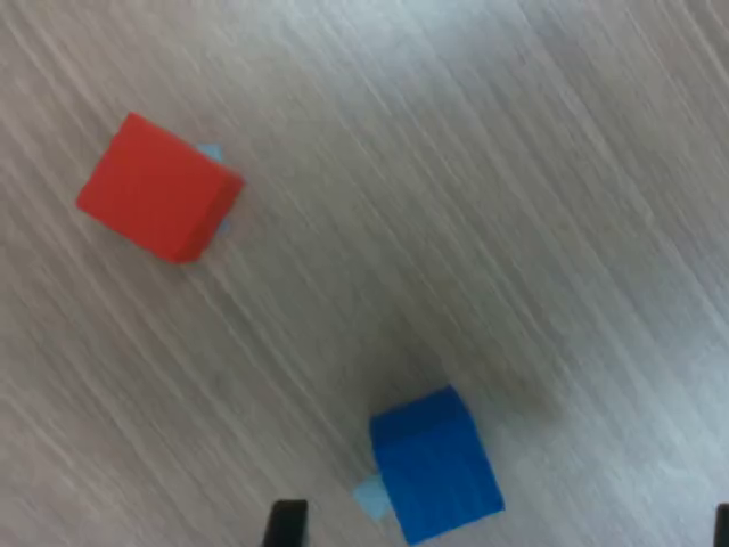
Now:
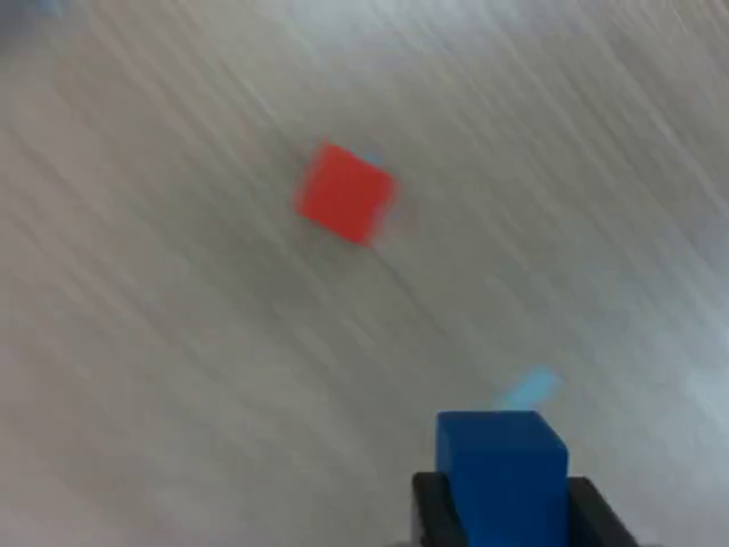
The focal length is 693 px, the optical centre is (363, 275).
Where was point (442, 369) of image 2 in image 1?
[294, 443]
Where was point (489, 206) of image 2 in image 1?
[365, 225]
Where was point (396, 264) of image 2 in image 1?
[238, 296]
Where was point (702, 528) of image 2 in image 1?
out of view
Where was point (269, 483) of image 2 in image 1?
out of view
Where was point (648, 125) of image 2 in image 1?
[572, 133]
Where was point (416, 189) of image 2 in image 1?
[268, 195]
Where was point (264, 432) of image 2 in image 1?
[39, 524]
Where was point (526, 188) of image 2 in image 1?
[414, 204]
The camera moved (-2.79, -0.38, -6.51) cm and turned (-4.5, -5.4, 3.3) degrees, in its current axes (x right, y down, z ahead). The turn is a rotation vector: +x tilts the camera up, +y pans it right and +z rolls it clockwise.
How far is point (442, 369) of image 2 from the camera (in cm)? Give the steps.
Same point in image 1: (294, 443)
Lens distortion: small
Corrected for the turn = (294, 443) rotated by (4.5, 5.4, -3.3) degrees = (368, 387)
Parallax in x = 368 - 442 = -74 px
Pixels from centre = 368 - 363 = 5 px
Depth = (focal length · move right - pixels from centre · move ahead) / parallax = (693 · (-2.79) - 5 · (-6.51)) / (-74) = (-1933.47 - (-32.55)) / (-74) = -1900.92 / (-74) = 25.7 cm
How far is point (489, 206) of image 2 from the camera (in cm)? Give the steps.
Same point in image 1: (365, 225)
Lens distortion: small
Corrected for the turn = (365, 225) rotated by (4.5, 5.4, -3.3) degrees = (426, 168)
Parallax in x = 426 - 489 = -63 px
Pixels from centre = 426 - 363 = 63 px
Depth = (focal length · move right - pixels from centre · move ahead) / parallax = (693 · (-2.79) - 63 · (-6.51)) / (-63) = (-1933.47 - (-410.13)) / (-63) = -1523.34 / (-63) = 24.2 cm
